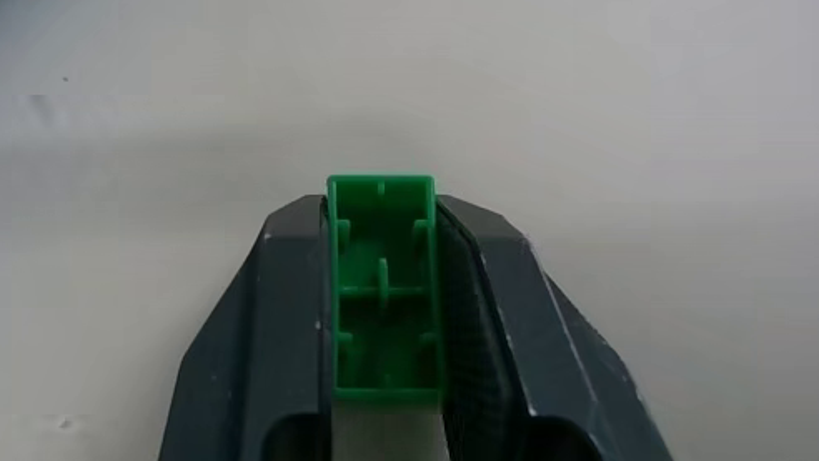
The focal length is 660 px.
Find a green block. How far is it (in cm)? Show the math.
Pixel: (382, 215)
Edges: (381, 175), (390, 403)
Span in pixels = sqrt((390 - 381)^2 + (403 - 175)^2) = 228 px
Actual span: about 3.3 cm
Distance = focal length * actual span / span in pixels = 660 * 3.3 / 228 = 9.6 cm
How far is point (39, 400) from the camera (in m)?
0.104
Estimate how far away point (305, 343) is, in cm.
6.4
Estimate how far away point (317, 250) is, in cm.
7.4
